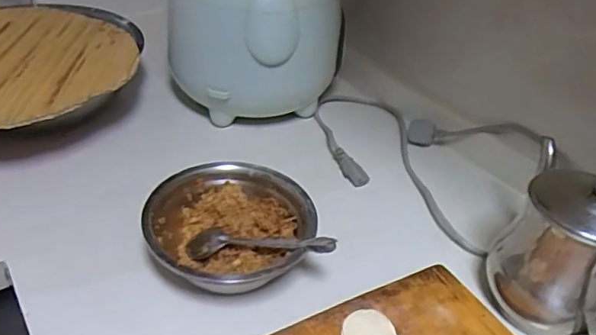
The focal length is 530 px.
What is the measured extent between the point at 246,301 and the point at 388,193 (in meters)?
0.259

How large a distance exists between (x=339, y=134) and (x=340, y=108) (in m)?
0.082

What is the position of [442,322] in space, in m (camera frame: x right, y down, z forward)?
(0.134, 0.144, 0.508)

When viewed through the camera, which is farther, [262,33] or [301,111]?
[301,111]

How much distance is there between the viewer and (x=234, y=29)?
0.673 m

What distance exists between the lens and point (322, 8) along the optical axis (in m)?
0.687

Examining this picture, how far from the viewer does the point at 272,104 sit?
74.3cm

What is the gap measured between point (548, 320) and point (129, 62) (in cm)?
57.6

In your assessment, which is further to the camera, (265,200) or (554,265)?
(265,200)

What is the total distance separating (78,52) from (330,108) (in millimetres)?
398

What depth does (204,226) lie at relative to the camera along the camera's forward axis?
0.578m

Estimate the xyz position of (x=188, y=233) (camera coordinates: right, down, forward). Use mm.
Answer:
(-122, 73, 583)

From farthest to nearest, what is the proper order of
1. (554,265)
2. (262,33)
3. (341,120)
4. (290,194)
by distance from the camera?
1. (341,120)
2. (262,33)
3. (290,194)
4. (554,265)

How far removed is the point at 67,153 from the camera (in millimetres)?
709

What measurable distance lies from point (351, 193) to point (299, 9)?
249mm

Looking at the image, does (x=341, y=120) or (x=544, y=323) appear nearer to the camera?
(x=544, y=323)

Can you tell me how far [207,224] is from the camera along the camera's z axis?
57.8cm

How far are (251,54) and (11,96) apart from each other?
0.297 metres

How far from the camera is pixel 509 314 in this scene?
542 millimetres

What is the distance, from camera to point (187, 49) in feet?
2.376

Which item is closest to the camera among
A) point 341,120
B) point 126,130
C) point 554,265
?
point 554,265

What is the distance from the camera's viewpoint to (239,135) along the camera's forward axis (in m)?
0.773

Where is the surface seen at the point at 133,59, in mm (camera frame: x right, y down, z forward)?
(-228, -149, 718)
